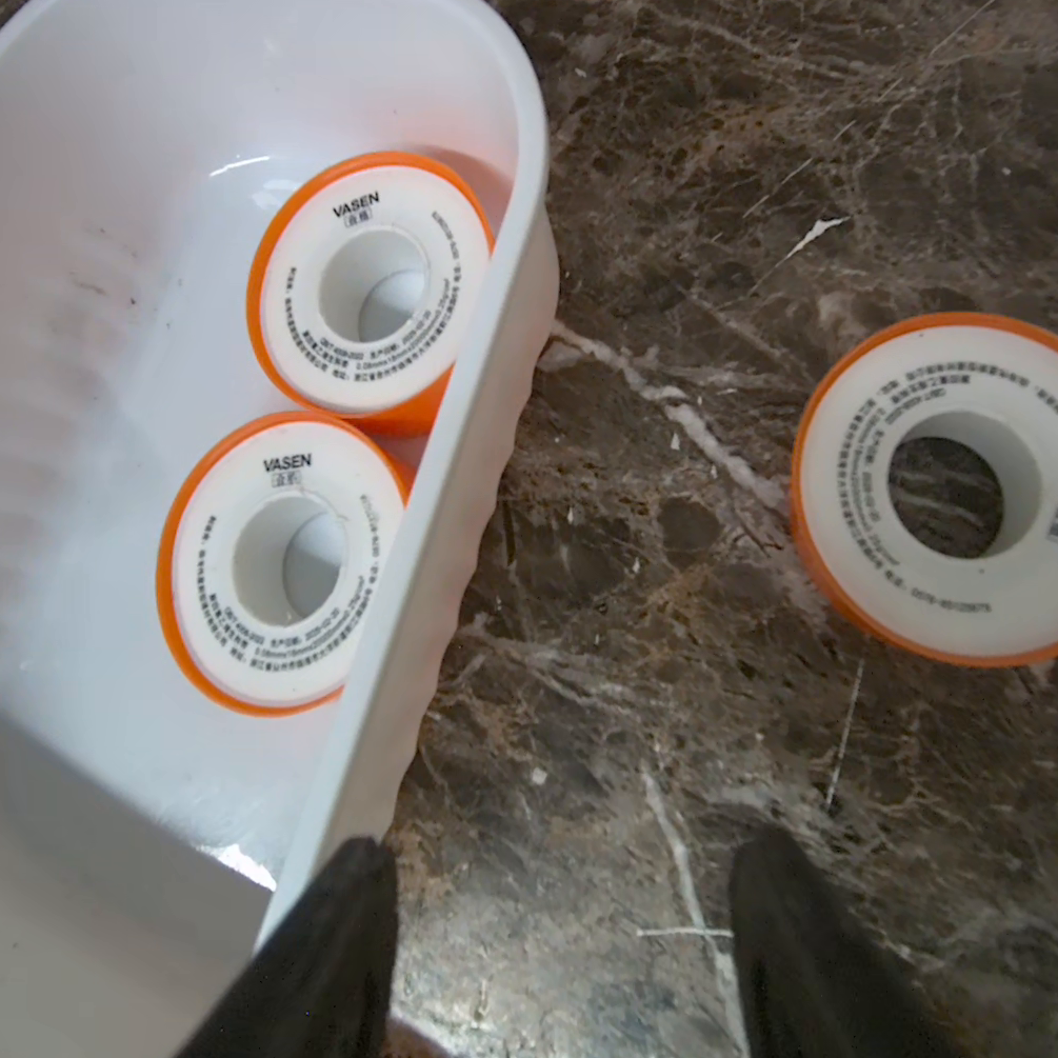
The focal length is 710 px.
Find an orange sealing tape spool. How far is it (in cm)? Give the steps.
Position in the image: (983, 380)
Endpoints: (936, 657), (1020, 321)
Span in pixels = sqrt((1020 - 936)^2 + (657 - 321)^2) = 346 px
Real span ≈ 7.1 cm
Distance from the camera = focal length * real span / span in pixels = 710 * 7.1 / 346 = 14.6 cm
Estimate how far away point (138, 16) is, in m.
0.195
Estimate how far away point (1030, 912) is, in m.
0.154
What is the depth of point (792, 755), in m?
0.171
